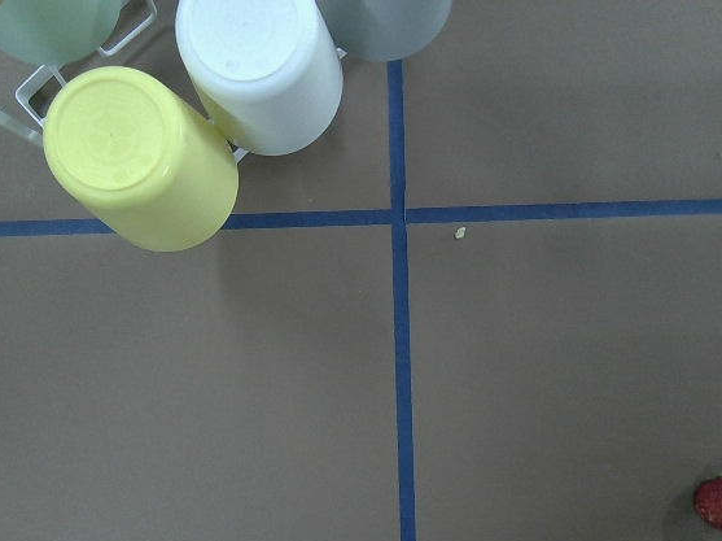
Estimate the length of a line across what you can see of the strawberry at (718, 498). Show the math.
Actual span ≈ 3.0 cm
Edge pixels: (718, 478), (718, 528)
Span in pixels = 528 - 478 = 50 px
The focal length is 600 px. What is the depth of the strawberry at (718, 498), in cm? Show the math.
Distance = focal length · actual span / span in pixels = 600 · 3.0 / 50 = 36.0 cm
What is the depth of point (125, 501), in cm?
39.0
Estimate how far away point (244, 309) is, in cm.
38.9
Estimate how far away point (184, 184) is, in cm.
24.9
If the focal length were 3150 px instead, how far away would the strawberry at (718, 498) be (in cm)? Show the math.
Distance = focal length · actual span / span in pixels = 3150 · 3.0 / 50 = 189.0 cm
